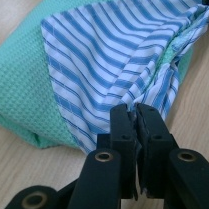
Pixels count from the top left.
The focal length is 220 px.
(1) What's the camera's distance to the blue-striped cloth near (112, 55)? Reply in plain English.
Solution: The depth of the blue-striped cloth near (112, 55) is 0.144m.
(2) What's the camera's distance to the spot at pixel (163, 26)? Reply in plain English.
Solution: The depth of the spot at pixel (163, 26) is 0.150m.
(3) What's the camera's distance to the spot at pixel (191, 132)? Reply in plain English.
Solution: The depth of the spot at pixel (191, 132) is 0.129m.
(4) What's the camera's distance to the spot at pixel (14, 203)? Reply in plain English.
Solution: The depth of the spot at pixel (14, 203) is 0.056m.
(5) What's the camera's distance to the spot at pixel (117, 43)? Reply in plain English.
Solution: The depth of the spot at pixel (117, 43) is 0.149m.
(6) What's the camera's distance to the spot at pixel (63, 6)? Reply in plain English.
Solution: The depth of the spot at pixel (63, 6) is 0.155m.
